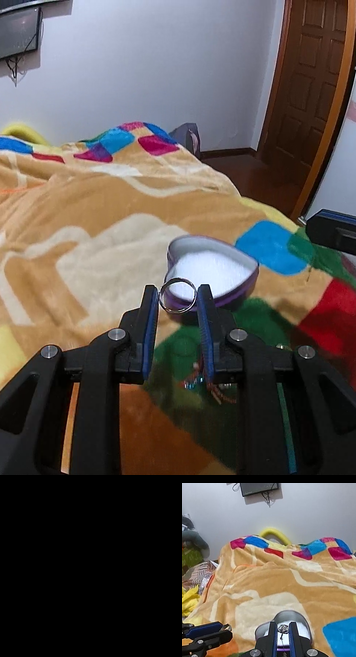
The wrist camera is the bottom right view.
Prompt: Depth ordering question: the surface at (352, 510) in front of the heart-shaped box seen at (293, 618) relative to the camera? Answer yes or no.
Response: no

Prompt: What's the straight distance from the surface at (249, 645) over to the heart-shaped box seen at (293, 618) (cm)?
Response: approximately 10.5 centimetres

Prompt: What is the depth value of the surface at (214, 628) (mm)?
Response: approximately 173 millimetres

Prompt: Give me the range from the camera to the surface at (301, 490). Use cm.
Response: approximately 122.3 centimetres

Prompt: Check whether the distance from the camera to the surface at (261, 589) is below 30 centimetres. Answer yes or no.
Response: no

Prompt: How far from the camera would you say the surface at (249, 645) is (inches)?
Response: approximately 9.3 inches

